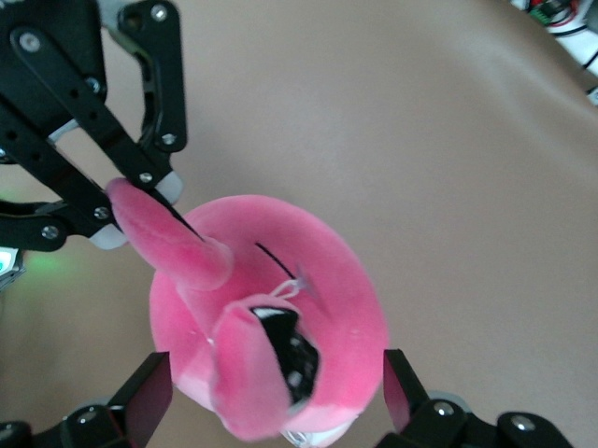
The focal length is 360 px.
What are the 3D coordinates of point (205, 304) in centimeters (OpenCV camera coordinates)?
(-5.0, 4.1, 18.8)

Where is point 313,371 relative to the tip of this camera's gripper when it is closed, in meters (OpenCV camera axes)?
(0.017, 0.013, 0.016)

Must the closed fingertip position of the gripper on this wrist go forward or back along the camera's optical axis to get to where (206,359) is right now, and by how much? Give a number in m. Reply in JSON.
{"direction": "forward", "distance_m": 0.032}

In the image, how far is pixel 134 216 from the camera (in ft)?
0.53

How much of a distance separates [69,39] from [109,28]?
16 mm

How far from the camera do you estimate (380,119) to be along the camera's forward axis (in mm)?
576

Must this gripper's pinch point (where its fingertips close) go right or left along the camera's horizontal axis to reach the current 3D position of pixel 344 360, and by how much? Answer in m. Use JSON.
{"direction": "right", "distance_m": 0.035}

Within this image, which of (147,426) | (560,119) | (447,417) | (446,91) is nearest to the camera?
(447,417)

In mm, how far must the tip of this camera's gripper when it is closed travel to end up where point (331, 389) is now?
50

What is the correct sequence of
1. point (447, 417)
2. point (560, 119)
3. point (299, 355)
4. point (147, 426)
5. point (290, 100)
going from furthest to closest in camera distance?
1. point (290, 100)
2. point (560, 119)
3. point (299, 355)
4. point (147, 426)
5. point (447, 417)

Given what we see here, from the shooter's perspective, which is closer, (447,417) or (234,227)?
(447,417)

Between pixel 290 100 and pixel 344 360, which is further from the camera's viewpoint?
pixel 290 100

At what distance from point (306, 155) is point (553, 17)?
405mm

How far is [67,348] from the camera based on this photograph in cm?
65.1

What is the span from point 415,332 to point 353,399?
0.32 meters

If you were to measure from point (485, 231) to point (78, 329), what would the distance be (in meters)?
0.70

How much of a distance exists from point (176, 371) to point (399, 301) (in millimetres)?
360

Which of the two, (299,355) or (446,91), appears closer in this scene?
(299,355)

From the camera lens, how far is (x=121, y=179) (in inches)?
6.63

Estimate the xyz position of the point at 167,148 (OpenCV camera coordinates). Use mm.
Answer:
(-62, -36, 167)

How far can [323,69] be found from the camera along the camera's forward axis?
2.077 ft

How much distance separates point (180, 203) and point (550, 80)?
2.014ft

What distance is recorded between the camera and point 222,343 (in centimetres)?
17.1

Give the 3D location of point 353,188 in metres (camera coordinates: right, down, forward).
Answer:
(0.081, -0.058, 0.561)

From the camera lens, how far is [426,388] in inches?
18.28

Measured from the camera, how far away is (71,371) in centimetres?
63.5

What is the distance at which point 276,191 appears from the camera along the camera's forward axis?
1.968 ft
